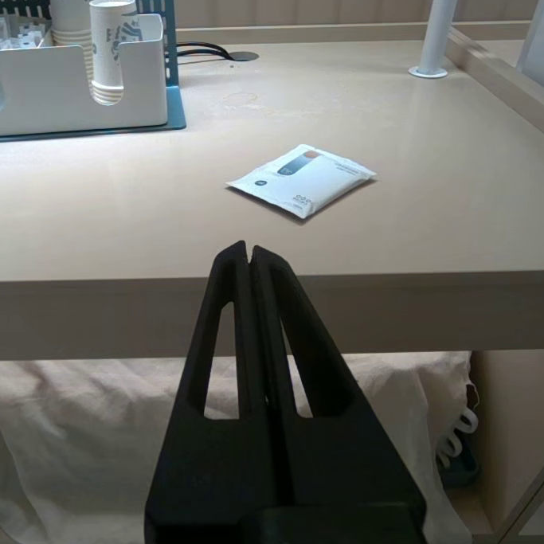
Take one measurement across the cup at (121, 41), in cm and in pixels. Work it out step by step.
Real span ≈ 5.3 cm
Edges: (92, 43), (138, 41)
Span in pixels = √((138 - 92)² + (43 - 41)²) = 46 px
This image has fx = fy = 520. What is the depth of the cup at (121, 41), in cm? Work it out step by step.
Distance from the camera = focal length · real span / span in pixels = 520 · 5.3 / 46 = 59.9 cm
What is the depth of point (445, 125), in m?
0.636
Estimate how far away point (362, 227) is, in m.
0.465
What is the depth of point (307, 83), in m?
0.771
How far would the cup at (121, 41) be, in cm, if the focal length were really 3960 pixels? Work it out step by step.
Distance from the camera = focal length · real span / span in pixels = 3960 · 5.3 / 46 = 456.3 cm
